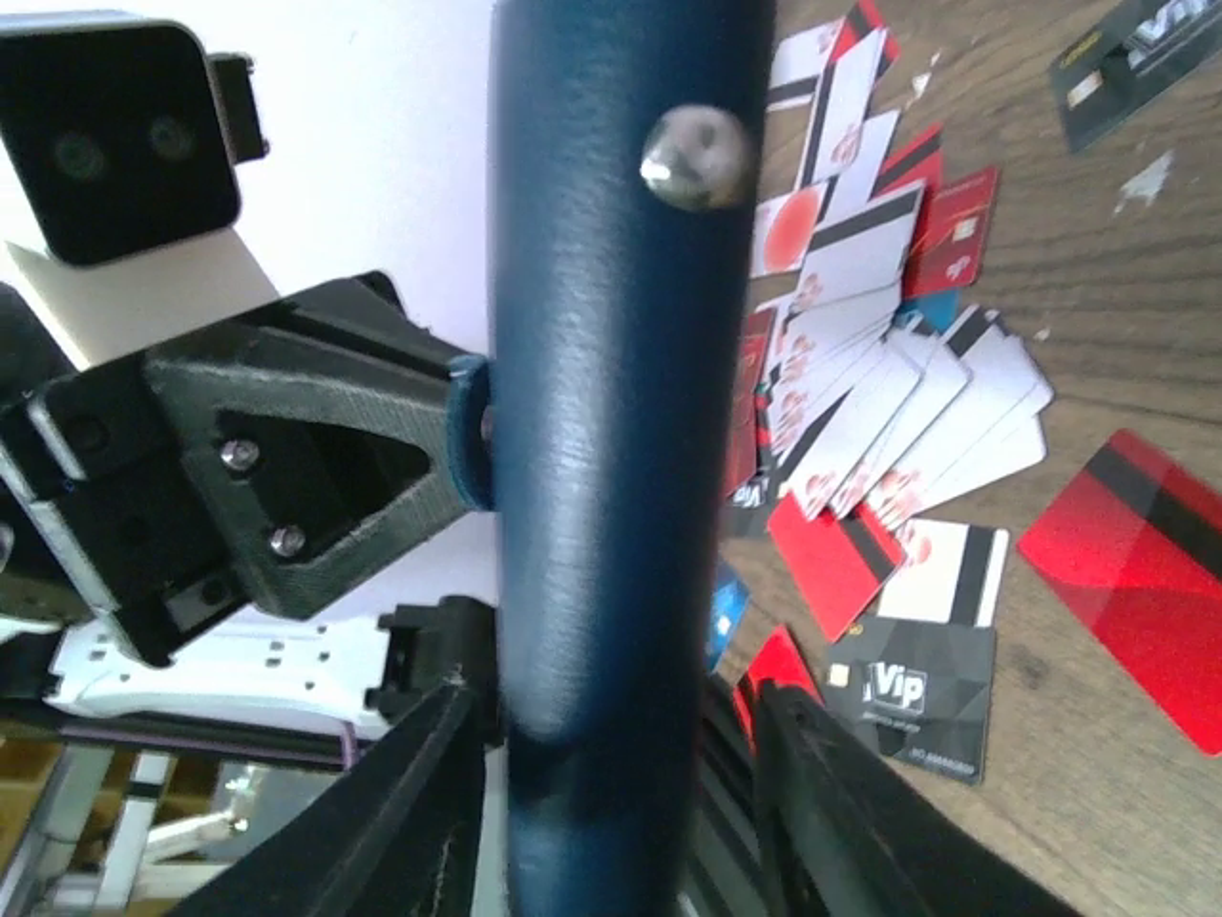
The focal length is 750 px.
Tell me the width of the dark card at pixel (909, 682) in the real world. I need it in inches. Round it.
2 inches
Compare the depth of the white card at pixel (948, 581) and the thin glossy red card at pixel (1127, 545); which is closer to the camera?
the thin glossy red card
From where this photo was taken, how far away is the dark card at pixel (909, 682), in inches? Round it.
11 inches
